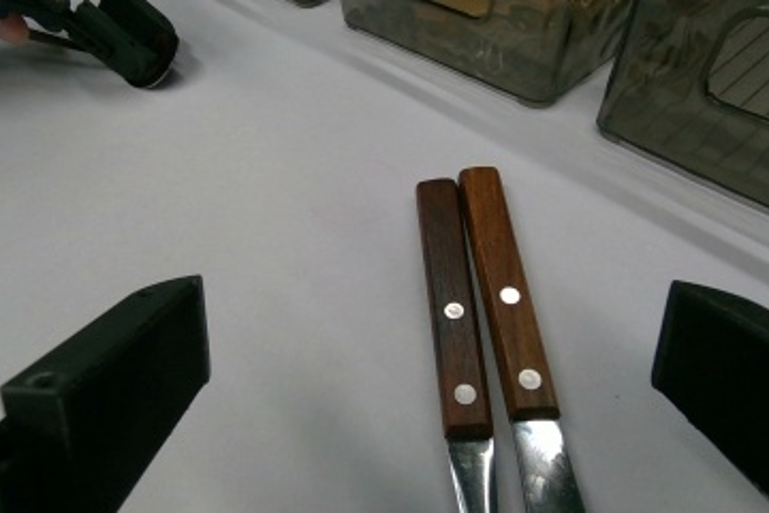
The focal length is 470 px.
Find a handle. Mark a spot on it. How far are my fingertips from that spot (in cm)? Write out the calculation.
Where the fingertips would meet: at (418, 283), depth ≈ 11.2 cm
Handle: at (462, 390), depth ≈ 12.5 cm
Ahead = object depth - fingertip depth = 12.5 - 11.2 = 1.3 cm
Right of the fingertips ≈ 1.3 cm
Down from the fingertips ≈ 2.9 cm
Distance = sqrt(ahead^2 + right^2 + down^2) = sqrt(1.3^2 + 1.3^2 + 2.9^2) = 3.4 cm
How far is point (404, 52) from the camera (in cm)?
25.8
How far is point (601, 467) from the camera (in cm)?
11.8
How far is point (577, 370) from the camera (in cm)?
13.5
